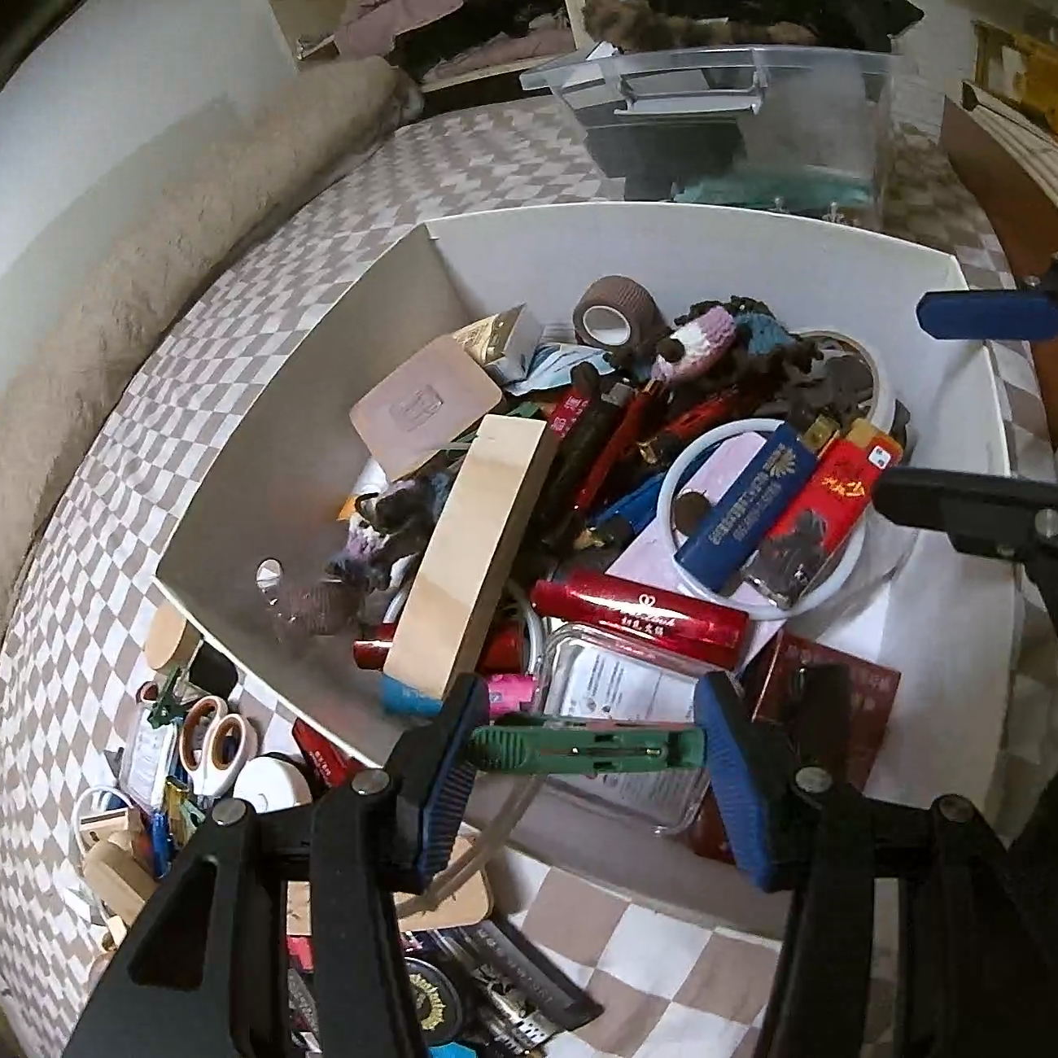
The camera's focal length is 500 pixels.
Which of the white box near column 674, row 237 and the checkered bed near column 210, row 326 is at the front, depth-wise? white box
How big is the wooden block near column 478, row 562 along its longest side (mm)? 122
Now determine: the brown tape roll near column 617, row 314 or the green plastic clip near column 584, row 747, which is farther from the camera? brown tape roll
